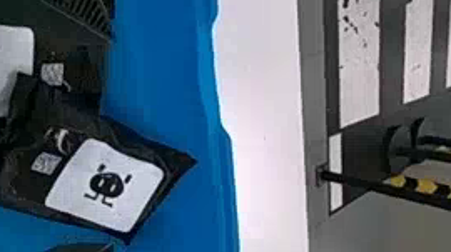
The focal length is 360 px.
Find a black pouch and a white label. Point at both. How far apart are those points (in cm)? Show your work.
Black pouch: pixel (72, 171), depth ≈ 24.1 cm
White label: pixel (107, 182), depth ≈ 25.8 cm
Gap in the image plane ≈ 2.0 cm
Depth gap = 25.8 - 24.1 = 1.7 cm
Distance = √(gap in the image plane² + depth gap²) = √(2.0² + 1.7²) = 2.6 cm
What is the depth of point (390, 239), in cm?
245.0
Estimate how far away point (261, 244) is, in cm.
42.9
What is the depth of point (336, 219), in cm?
197.8
